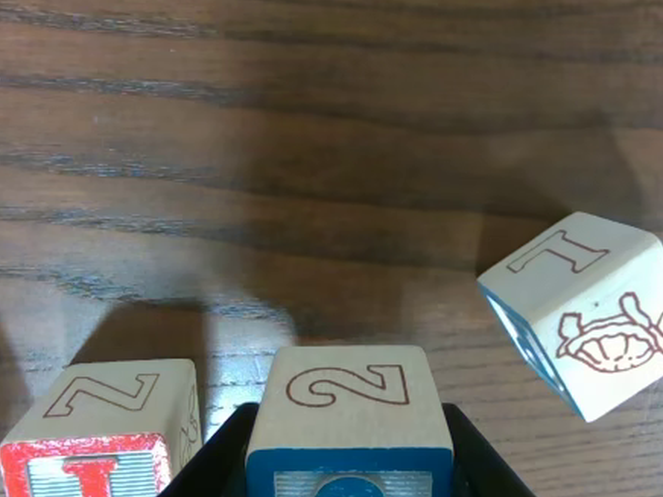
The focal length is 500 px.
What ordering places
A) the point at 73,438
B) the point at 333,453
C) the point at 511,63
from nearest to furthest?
the point at 333,453
the point at 73,438
the point at 511,63

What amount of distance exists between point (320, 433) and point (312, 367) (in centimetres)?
1.9

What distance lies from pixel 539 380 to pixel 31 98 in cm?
13.8

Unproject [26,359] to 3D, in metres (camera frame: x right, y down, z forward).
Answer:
(-0.071, 0.026, 0.116)

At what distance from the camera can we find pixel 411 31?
10.6cm

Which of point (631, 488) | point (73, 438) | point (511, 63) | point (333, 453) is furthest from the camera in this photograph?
point (631, 488)

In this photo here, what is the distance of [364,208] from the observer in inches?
4.52

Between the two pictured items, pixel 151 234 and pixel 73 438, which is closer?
pixel 73 438

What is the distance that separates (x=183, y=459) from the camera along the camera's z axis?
0.102 meters

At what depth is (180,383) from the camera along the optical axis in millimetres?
109

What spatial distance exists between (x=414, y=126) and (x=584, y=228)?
44 mm

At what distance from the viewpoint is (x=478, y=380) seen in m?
0.129

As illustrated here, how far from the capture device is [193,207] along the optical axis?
111 millimetres

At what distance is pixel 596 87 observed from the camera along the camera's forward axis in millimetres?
113

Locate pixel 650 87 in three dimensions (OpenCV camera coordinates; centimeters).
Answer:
(7.5, -3.8, 11.4)

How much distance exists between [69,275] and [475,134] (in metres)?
0.098

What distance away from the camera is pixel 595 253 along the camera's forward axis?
98 millimetres

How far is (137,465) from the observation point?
3.61 inches

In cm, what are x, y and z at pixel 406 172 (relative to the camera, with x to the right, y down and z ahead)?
(1.7, -1.7, 11.4)

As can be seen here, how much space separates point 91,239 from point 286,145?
0.048 m

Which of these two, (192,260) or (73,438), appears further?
(192,260)

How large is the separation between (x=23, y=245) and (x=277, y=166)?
0.058 metres

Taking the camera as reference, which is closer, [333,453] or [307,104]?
[333,453]
